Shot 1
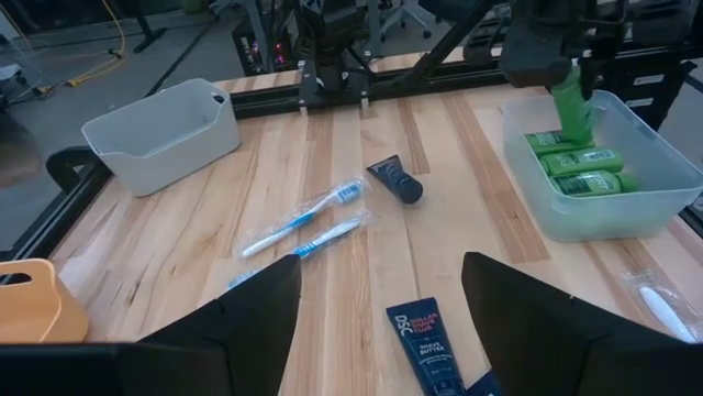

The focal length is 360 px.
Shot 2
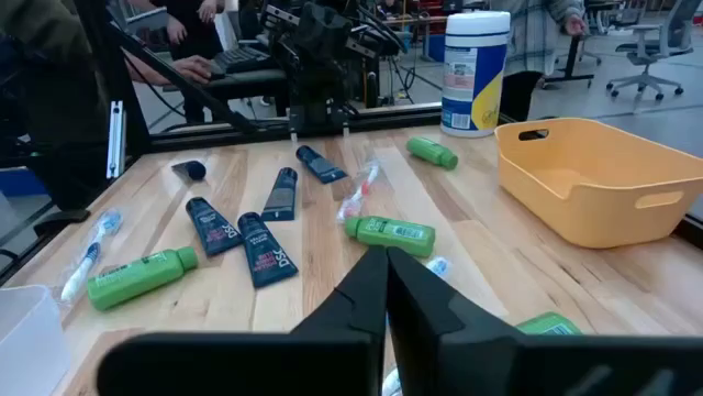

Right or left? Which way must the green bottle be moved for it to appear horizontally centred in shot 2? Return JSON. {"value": "right"}
